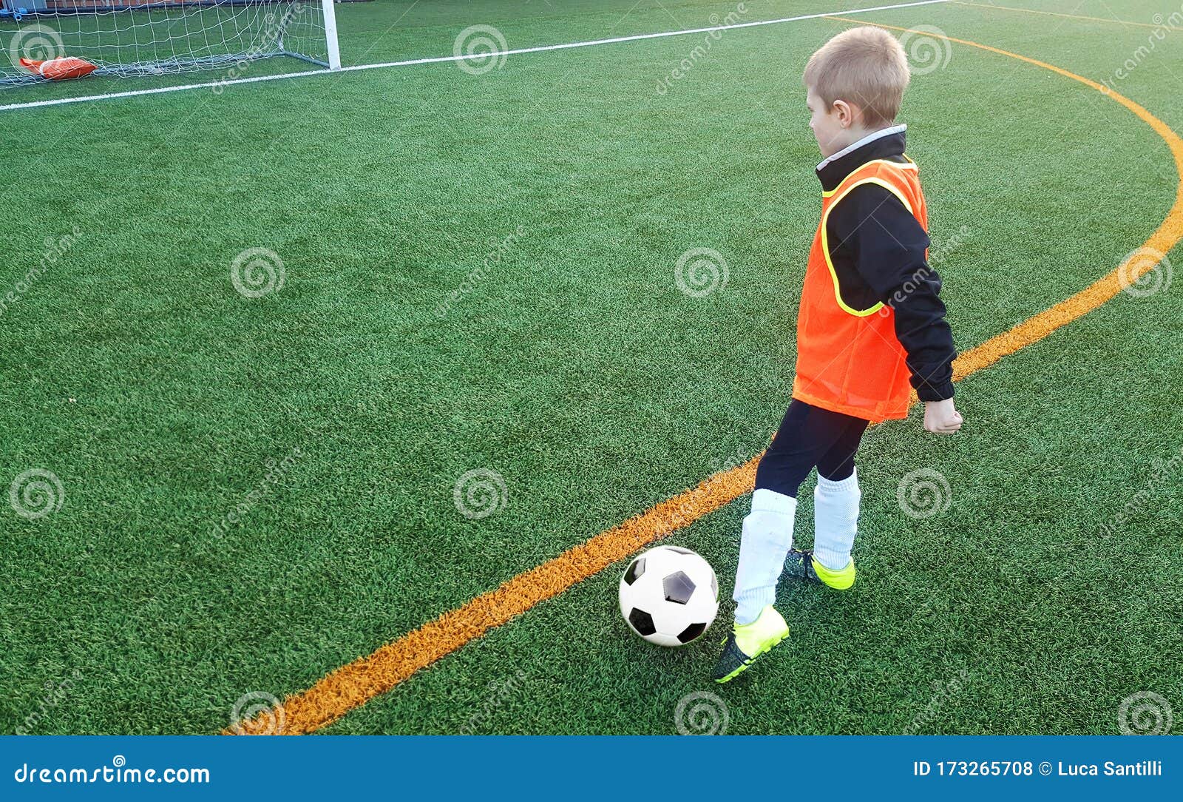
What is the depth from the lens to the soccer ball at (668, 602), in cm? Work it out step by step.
Opposite edges: (618, 593), (718, 593)
True span parallel to the image plane: about 27.5 cm
Span in pixels = 718 - 618 = 100 px
Focal length: about 860 px
Depth = focal length * true span / span in pixels = 860 * 27.5 / 100 = 236.5 cm
